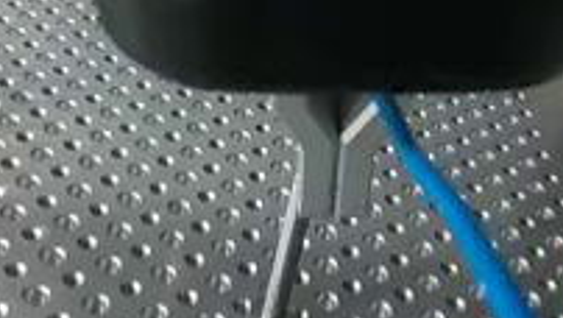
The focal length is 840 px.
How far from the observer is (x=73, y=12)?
45.9 cm

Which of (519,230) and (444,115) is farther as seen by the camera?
(444,115)

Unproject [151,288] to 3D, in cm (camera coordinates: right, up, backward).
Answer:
(-4.6, -4.6, -29.8)

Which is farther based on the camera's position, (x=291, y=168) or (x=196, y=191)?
(x=291, y=168)

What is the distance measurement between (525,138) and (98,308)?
0.244 metres

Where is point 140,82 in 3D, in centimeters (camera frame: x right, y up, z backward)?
(-6.9, 3.7, -41.2)

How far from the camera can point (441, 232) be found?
356 mm

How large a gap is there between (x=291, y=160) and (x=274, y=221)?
0.144ft

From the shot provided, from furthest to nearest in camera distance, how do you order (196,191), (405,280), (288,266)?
(196,191), (405,280), (288,266)

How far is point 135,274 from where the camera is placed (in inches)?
11.88

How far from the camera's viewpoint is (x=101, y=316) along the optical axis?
0.283 meters

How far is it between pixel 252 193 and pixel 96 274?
81mm

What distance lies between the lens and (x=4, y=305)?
11.02 inches

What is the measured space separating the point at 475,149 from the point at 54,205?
0.205 m

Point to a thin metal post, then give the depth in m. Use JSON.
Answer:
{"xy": [282, 274], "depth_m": 0.272}

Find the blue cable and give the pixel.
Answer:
(486,274)

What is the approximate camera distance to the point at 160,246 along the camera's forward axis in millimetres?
316

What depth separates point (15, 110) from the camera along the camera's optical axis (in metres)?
0.372

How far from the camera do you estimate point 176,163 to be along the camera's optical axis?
0.362 metres
